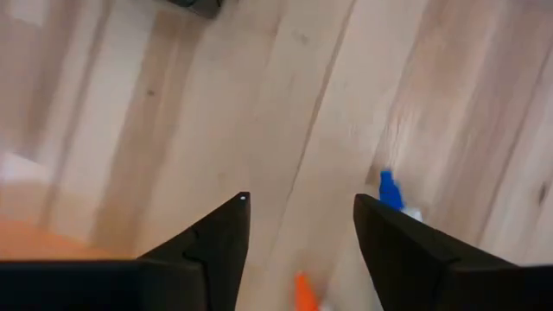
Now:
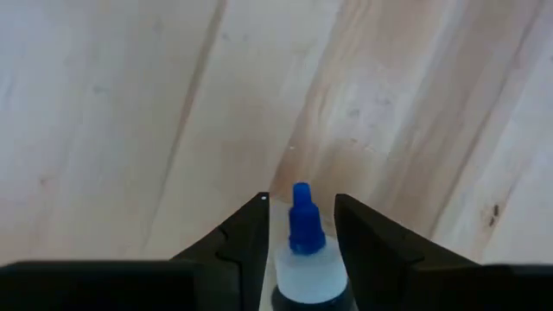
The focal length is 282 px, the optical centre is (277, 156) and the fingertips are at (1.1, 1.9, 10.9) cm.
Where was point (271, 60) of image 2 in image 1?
[363, 97]
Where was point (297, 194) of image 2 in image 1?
[386, 180]
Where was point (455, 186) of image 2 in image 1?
[505, 172]
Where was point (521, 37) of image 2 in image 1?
[541, 65]
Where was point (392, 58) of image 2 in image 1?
[445, 89]
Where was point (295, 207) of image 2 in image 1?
[381, 188]
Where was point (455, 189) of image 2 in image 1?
[505, 175]
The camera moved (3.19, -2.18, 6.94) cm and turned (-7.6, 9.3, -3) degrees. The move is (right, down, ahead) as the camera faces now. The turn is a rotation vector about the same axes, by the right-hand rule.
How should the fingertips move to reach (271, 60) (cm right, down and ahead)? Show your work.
Match in image 1: (363, 97)
Lens distortion: small
With the camera's turn undone = (363, 97) rotated by (7.6, -9.3, 3) degrees = (321, 63)
Parallax in x = 321 - 271 = 50 px
Pixels from centre = 321 - 277 = 44 px
Depth = (focal length * move right - pixels from centre * move ahead) / parallax = (282 * 3.19 - 44 * 6.94) / 50 = (899.58 - 305.36) / 50 = 594.22 / 50 = 11.9 cm
Right of the camera = (x - centre x) * depth / focal length = (271 - 277) * 11.9 / 282 = -0.3 cm
Down from the camera = (y - centre y) * depth / focal length = (60 - 156) * 11.9 / 282 = -4.1 cm
From the fingertips = (right, down, depth) - fingertips = (-0.3, -4.1, 11.9) - (1.1, 1.9, 10.9) = (-1.4, -6.0, 1.0) cm
Between the fingers? no
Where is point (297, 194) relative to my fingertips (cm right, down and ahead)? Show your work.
Match in image 1: (386, 180)
Lens distortion: small
With the camera's turn undone = (386, 180) rotated by (7.6, -9.3, 3) degrees = (335, 146)
Parallax in y = 146 - 194 = -48 px
Pixels from centre = 146 - 156 = -10 px
Depth = (focal length * move down - pixels from centre * move ahead) / parallax = (282 * (-2.18) - (-10) * 6.94) / (-48) = (-614.76 - (-69.4)) / (-48) = -545.36 / (-48) = 11.4 cm
Right of the camera = (x - centre x) * depth / focal length = (297 - 277) * 11.4 / 282 = 0.8 cm
Down from the camera = (y - centre y) * depth / focal length = (194 - 156) * 11.4 / 282 = 1.5 cm
From the fingertips = (right, down, depth) - fingertips = (0.8, 1.5, 11.4) - (1.1, 1.9, 10.9) = (-0.3, -0.4, 0.5) cm
Between the fingers? maybe
